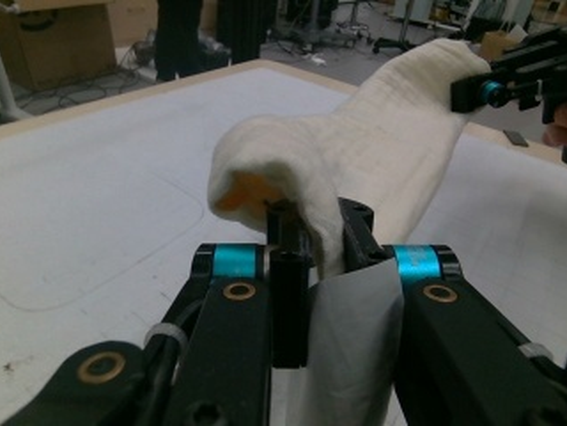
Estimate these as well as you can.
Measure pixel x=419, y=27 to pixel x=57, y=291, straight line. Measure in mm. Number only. 4406
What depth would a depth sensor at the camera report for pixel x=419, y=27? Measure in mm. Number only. 3893
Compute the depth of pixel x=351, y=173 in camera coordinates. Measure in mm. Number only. 211
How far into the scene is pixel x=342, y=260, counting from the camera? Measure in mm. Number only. 98
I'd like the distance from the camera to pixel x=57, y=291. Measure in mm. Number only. 226
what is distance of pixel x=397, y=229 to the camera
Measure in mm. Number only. 191
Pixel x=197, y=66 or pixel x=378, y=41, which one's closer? pixel x=197, y=66
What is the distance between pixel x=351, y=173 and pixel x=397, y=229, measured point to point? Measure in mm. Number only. 41
